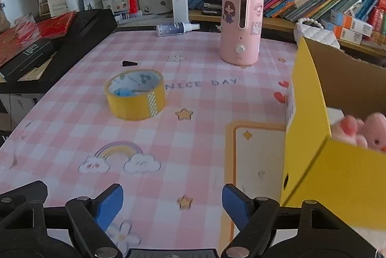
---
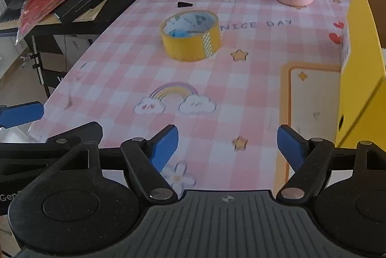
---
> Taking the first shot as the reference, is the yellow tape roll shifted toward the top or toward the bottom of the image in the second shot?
Toward the top.
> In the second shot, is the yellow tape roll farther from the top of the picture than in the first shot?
No.
